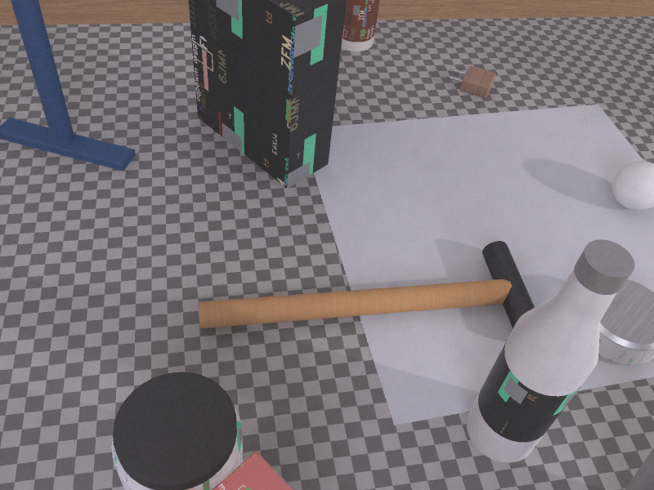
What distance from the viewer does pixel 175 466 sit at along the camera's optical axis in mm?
417

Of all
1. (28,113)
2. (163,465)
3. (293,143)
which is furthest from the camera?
(28,113)

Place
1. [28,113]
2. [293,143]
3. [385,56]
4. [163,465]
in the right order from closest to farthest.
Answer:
[163,465] → [293,143] → [28,113] → [385,56]

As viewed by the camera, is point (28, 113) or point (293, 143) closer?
point (293, 143)

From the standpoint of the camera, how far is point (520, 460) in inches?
21.53

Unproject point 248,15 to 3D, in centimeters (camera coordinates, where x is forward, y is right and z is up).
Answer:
(63.1, -7.6, 22.2)

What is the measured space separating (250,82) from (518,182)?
0.34 m

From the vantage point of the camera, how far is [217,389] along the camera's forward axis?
455 millimetres

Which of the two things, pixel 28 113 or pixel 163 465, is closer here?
pixel 163 465

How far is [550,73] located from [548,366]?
0.63m

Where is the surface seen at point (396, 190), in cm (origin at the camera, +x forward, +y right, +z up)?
(75.3, 8.1, 6.3)

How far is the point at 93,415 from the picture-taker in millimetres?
544

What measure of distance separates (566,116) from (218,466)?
2.225ft

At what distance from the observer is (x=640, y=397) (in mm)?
599

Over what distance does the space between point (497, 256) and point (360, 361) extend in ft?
0.60

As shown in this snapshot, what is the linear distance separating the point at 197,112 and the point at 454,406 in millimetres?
469

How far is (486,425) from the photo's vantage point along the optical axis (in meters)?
0.52

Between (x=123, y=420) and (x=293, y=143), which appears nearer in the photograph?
(x=123, y=420)

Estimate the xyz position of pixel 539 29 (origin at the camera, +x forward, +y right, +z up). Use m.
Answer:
(1.026, 0.334, 0.339)

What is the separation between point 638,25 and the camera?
3.481 feet

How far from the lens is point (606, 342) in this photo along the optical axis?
605mm

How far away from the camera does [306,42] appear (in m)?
0.61

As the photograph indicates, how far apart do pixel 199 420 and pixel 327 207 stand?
0.34 m
